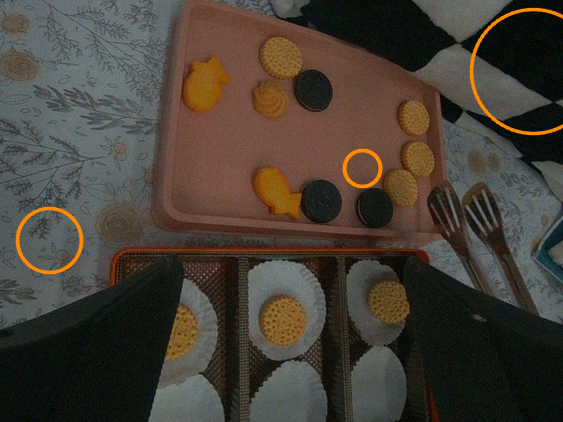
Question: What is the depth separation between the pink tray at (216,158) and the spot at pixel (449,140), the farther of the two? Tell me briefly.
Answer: Approximately 166 millimeters.

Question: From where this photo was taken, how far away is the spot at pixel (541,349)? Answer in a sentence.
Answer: It's about 63 millimeters away.

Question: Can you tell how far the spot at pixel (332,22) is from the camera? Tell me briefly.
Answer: Somewhere near 417 millimeters.

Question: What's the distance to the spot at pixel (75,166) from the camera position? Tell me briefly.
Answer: Roughly 340 millimeters.

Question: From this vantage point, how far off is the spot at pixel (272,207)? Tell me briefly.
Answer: Estimated at 381 millimeters.

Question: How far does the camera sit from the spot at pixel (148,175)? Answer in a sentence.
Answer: The depth is 363 millimeters.

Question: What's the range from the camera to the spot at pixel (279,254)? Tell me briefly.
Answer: 377 millimeters, roughly.

